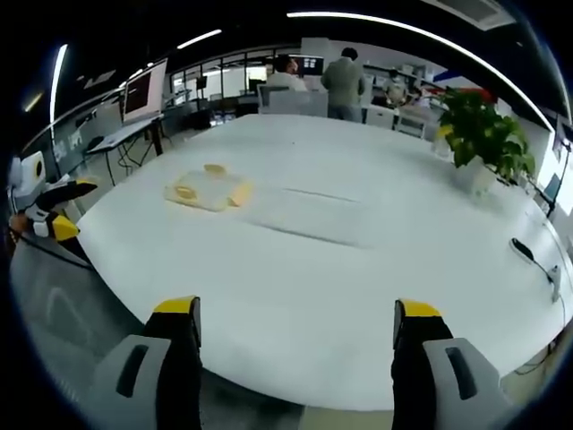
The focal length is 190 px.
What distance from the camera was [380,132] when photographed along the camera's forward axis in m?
0.863

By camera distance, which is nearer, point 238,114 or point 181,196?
point 181,196

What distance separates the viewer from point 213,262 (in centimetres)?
22.6

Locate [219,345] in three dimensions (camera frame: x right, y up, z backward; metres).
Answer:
(-0.072, -0.126, -0.146)

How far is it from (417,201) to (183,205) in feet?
1.590

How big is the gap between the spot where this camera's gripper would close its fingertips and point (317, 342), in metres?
0.072

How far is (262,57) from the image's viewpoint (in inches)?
140.91

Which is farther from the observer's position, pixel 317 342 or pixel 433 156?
pixel 433 156

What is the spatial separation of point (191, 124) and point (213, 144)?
4819mm

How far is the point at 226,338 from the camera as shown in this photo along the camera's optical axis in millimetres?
153

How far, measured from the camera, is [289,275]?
21.7 cm

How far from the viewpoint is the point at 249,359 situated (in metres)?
0.139

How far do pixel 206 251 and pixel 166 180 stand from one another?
300mm

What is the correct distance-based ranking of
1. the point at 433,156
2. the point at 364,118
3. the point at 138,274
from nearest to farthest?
the point at 138,274 → the point at 433,156 → the point at 364,118

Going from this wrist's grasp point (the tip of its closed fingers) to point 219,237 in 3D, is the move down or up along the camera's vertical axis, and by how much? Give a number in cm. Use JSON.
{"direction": "up", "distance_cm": 2.7}

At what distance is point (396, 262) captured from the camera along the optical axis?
230 mm

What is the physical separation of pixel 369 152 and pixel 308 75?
127.08 inches

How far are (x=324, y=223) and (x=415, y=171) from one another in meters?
0.401

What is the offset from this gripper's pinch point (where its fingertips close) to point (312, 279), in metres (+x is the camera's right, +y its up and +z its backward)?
(0.012, -0.016, -0.086)

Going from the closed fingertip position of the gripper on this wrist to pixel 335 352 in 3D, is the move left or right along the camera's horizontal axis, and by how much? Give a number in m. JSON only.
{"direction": "right", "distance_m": 0.029}

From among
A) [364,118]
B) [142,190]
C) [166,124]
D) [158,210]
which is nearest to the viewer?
[158,210]

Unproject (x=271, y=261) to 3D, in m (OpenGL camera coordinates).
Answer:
(-0.027, -0.054, -0.233)

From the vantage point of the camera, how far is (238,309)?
18.0cm

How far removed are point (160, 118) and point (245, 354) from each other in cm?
78.2

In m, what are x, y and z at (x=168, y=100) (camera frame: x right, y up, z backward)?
(-3.659, 3.458, -3.882)

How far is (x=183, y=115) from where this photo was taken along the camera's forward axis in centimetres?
388.0

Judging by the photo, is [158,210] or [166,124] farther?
[166,124]
